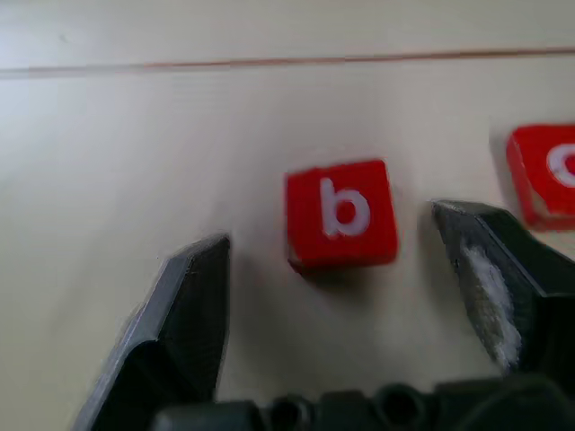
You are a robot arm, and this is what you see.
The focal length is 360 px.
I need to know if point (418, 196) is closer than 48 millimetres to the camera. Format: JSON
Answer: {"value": false}
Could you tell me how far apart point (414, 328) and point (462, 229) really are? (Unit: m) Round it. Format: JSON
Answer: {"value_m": 0.03}
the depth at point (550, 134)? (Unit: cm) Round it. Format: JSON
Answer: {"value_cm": 10}
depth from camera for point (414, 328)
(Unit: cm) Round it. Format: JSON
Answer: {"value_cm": 9}
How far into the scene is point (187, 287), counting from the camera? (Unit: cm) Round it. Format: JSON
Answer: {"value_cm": 7}
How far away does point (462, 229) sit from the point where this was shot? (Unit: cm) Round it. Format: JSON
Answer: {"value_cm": 8}
